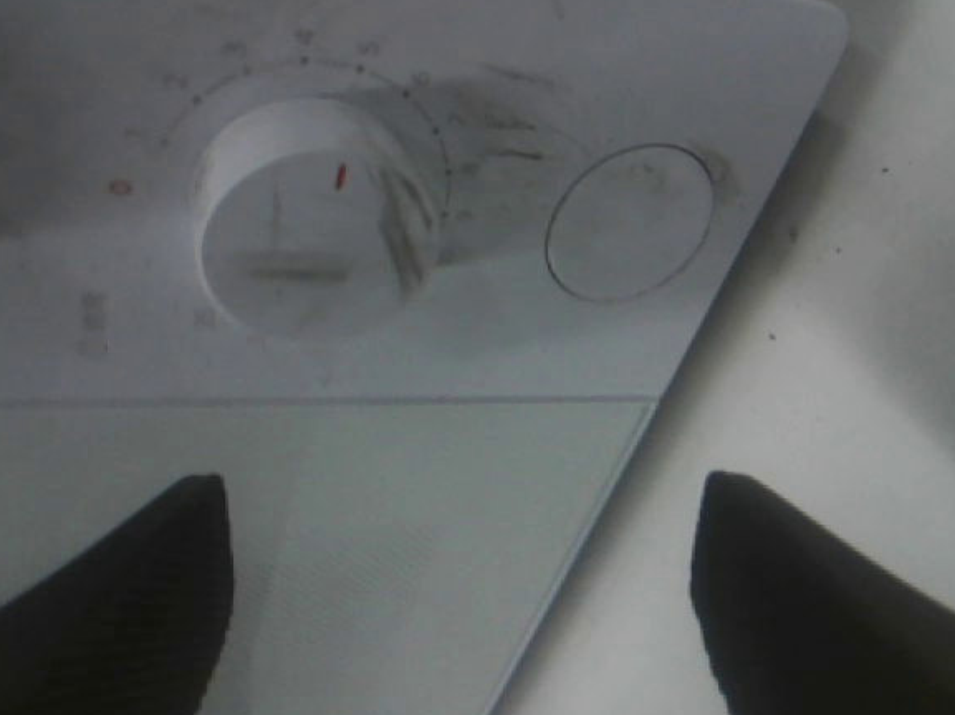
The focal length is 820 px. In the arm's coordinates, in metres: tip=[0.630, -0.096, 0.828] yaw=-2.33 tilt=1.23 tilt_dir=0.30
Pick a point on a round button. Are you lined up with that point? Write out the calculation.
Round button: pixel (633, 219)
Going straight down, the gripper lands at: (904, 511)
Error right in the picture: about -0.015 m
Error up in the picture: about 0.055 m
Picture right, in the arm's axes = (cos(yaw), sin(yaw)) = (cos(-2.33), sin(-2.33)) = (-0.688, -0.725)
Picture up, in the arm's axes = (-sin(yaw), cos(yaw)) = (0.725, -0.688)
Move = error right * picture right + error up * picture up = -0.015 * (-0.688, -0.725) + 0.055 * (0.725, -0.688) = (0.050, -0.027) m
New position = tip + move = (0.630, -0.096) + (0.050, -0.027) = (0.680, -0.123) m
Length of the move = sqrt(0.050^2 + (-0.027)^2) = 0.057 m
Lined up (within 0.02 m)? 0.057 >= 0.02, so no
